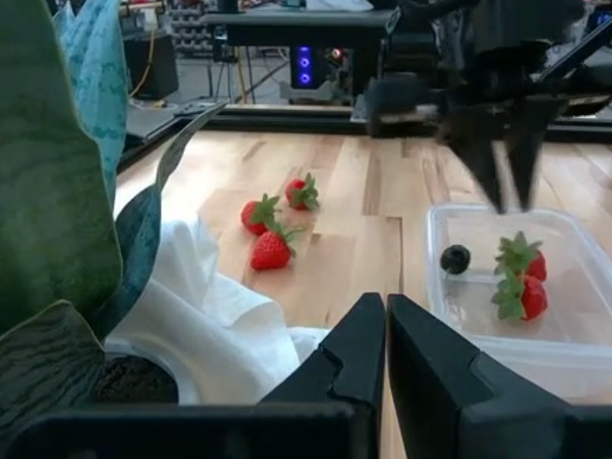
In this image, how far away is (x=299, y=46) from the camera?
3.561ft

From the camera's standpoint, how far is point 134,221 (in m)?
0.168

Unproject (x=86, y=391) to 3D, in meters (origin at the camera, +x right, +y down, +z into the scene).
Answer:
(-0.077, 0.057, 0.164)

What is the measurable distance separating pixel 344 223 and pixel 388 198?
0.083 meters

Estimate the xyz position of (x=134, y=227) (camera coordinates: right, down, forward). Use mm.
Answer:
(-61, -1, 167)

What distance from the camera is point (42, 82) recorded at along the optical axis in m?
0.073

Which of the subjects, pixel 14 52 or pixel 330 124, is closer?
pixel 14 52

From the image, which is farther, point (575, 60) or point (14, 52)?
point (575, 60)

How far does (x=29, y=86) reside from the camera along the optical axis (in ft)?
0.240

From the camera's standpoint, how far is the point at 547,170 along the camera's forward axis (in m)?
0.591

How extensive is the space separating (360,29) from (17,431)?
3.493ft

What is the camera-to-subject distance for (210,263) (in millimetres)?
312

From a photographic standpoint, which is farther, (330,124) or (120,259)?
(330,124)

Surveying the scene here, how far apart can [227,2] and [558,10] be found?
1011mm

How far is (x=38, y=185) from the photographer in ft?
0.323

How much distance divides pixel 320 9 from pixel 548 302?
3.517 feet

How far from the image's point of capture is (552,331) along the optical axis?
0.324m

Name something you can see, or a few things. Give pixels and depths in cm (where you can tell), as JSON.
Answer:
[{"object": "tiny dark berry", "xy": [454, 259], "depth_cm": 38.2}, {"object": "clear tupperware", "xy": [548, 306]}]
